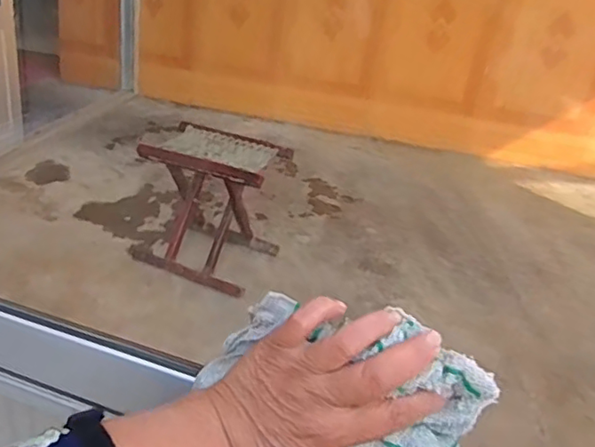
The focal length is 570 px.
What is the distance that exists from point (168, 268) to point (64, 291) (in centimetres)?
25.5

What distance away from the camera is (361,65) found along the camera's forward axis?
2.35 m

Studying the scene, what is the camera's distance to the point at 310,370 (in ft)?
1.17

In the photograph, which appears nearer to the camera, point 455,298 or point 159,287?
point 159,287

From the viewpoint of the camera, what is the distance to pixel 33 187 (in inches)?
63.95

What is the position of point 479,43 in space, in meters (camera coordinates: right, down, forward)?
(0.642, -0.656, 2.170)

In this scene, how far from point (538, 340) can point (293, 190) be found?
2.613 feet

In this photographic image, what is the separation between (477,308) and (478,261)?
7.86 inches

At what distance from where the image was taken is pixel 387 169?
6.875ft

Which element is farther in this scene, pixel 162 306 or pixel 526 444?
pixel 162 306

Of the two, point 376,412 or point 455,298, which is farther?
point 455,298

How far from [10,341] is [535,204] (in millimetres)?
1778

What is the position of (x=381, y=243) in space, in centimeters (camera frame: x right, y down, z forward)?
(22.1, 5.6, 164.2)

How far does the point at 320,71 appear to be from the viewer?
2404mm

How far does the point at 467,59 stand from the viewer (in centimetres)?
220.7

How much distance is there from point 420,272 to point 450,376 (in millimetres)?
1213

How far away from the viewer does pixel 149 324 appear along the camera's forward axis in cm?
122.3

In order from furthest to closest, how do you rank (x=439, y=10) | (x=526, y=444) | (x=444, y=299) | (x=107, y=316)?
(x=439, y=10) → (x=444, y=299) → (x=107, y=316) → (x=526, y=444)

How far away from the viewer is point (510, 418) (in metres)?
1.13

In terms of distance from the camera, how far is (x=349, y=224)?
1.70 metres

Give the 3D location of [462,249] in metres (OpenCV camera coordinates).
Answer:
(0.437, 0.069, 1.651)

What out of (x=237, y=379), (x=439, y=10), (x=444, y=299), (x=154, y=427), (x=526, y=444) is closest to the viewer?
(x=154, y=427)

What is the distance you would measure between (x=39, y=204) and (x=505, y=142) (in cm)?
171.1
